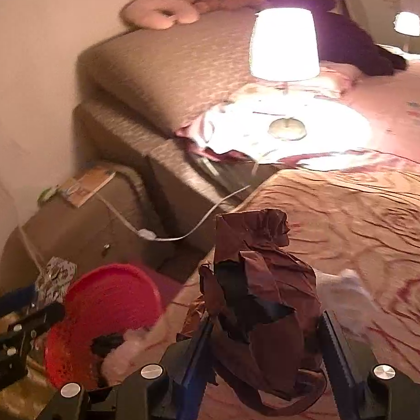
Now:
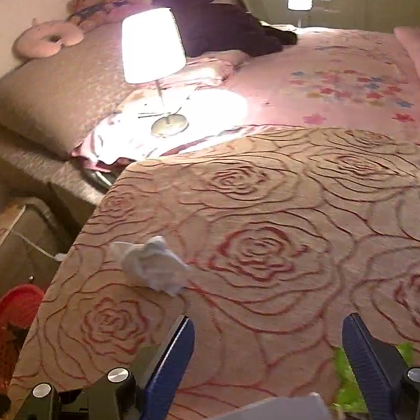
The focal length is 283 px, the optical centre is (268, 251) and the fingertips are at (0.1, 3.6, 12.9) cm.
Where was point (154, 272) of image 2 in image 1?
[345, 308]
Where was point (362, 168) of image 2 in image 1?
out of view
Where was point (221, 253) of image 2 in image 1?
[402, 298]
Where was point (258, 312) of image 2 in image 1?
out of view
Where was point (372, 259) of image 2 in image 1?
out of view
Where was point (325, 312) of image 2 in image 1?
out of view
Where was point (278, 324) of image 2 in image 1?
out of view
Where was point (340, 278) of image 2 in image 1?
out of view
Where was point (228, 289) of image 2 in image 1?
[409, 336]
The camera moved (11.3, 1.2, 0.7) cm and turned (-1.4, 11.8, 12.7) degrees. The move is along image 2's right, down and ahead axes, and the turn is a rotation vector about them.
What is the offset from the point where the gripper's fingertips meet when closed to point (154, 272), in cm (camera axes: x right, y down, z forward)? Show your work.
In image 1: (345, 308)
Lens distortion: too large to triangulate
Estimated depth ≈ 20.9 cm
Right of the camera ≈ -9.0 cm
Down from the camera ≈ 1.7 cm
Offset = (right, down, depth) - fingertips = (-9.0, 1.7, 20.9) - (0.1, 3.6, 12.9) = (-9.1, -1.9, 8.0) cm
Between the fingers? no
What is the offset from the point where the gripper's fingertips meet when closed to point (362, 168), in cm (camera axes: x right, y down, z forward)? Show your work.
In image 1: out of view, so can't triangulate
Estimated depth ≈ 29.1 cm
Right of the camera ≈ 10.4 cm
Down from the camera ≈ -9.2 cm
Offset = (right, down, depth) - fingertips = (10.4, -9.2, 29.1) - (0.1, 3.6, 12.9) = (10.3, -12.8, 16.2) cm
Between the fingers? no
